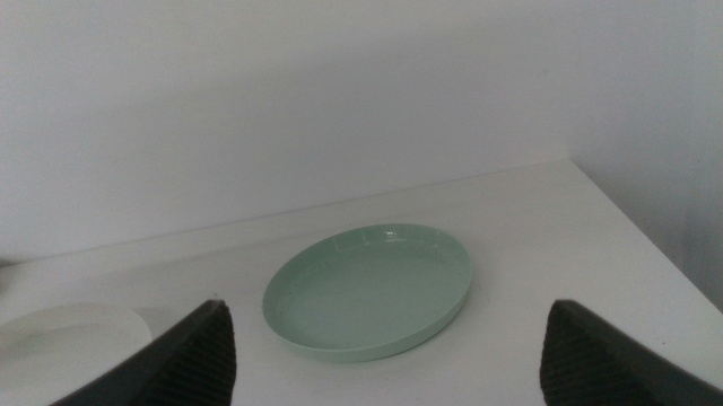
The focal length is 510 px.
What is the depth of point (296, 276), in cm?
49.3
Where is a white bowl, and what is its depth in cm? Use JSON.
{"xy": [68, 332], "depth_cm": 50.4}
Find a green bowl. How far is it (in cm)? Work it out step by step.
Location: (367, 292)
Endpoints: (266, 319), (472, 267)
Size in the image = √((472 − 266)² + (319 − 267)²) = 212 px
Real size ≈ 18.1 cm
Depth = focal length × real size ÷ size in the image = 510 × 18.1 ÷ 212 = 43.5 cm
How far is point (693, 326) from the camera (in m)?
0.344
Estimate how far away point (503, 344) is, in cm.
36.5
